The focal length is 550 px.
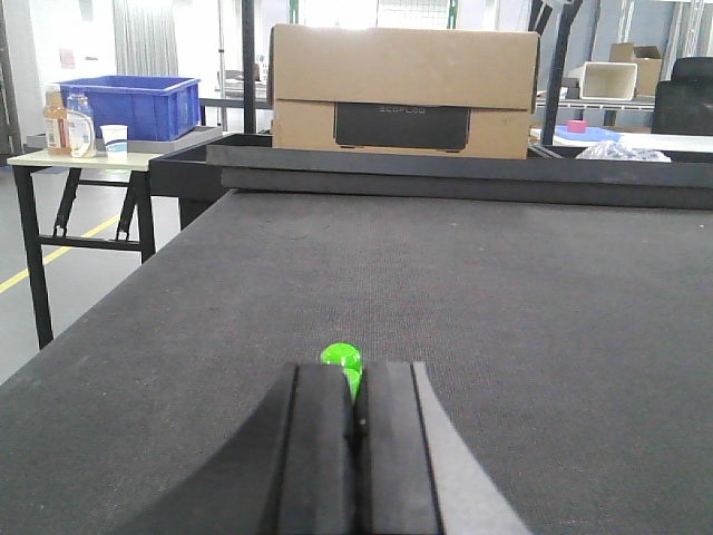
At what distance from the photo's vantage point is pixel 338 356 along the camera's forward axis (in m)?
0.358

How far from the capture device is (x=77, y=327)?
504 mm

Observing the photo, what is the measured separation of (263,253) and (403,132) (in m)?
0.533

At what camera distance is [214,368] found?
17.23 inches

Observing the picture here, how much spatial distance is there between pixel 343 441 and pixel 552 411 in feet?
1.147

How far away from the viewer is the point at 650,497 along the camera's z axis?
315mm

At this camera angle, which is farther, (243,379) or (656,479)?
(243,379)

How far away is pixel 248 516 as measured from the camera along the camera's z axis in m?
0.068

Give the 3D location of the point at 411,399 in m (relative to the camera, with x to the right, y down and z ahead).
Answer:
(0.012, 0.028, 0.097)

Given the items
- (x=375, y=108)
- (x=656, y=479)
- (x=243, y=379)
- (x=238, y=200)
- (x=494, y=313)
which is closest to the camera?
(x=656, y=479)

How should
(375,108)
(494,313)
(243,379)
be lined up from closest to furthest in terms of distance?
(243,379), (494,313), (375,108)

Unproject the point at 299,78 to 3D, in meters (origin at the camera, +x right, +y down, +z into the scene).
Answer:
(-0.084, -0.311, 1.045)

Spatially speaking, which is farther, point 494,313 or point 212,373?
point 494,313

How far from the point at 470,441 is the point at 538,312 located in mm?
227

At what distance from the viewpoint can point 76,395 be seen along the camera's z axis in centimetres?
40.0

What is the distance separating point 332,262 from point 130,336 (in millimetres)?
259

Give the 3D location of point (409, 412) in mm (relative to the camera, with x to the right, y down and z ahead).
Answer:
(11, 29, 94)

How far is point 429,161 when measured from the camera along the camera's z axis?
990mm

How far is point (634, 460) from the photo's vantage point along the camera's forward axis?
344 mm

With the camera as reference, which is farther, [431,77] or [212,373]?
[431,77]

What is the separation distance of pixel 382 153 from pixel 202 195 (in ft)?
1.263

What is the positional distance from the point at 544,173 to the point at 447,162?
18.0 cm

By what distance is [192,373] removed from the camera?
430 millimetres
